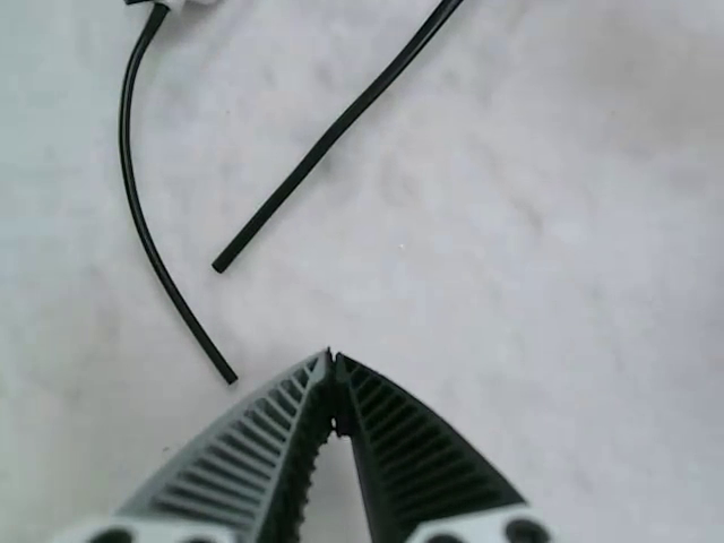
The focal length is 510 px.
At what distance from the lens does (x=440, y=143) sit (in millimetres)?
132

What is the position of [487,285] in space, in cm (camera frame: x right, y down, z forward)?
(3.4, 0.5, 12.8)

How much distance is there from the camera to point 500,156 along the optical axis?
0.13m

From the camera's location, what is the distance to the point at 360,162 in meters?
0.14

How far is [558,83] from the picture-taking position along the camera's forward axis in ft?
0.42

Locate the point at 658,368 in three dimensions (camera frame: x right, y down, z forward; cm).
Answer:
(7.2, 2.4, 12.0)

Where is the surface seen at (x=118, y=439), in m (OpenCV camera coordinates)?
(-0.063, 0.047, 0.140)

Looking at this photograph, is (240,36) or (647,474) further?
(240,36)

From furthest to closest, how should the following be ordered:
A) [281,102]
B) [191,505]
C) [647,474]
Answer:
[281,102]
[647,474]
[191,505]

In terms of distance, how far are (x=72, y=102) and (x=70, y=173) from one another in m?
0.02

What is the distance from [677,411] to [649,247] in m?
0.04

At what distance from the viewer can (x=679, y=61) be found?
12.5 cm

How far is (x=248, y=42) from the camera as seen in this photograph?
143mm

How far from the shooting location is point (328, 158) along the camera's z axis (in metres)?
0.14

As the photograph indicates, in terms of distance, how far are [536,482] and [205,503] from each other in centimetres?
7.8

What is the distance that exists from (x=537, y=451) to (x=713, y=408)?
4.0 cm

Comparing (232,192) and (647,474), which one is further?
(232,192)

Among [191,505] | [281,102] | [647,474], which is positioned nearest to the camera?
[191,505]

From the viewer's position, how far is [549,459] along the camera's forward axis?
0.12m

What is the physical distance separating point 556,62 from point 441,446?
3.81 inches

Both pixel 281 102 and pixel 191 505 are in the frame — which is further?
pixel 281 102

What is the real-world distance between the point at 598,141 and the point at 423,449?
0.279ft

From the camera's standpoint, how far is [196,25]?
0.480 ft
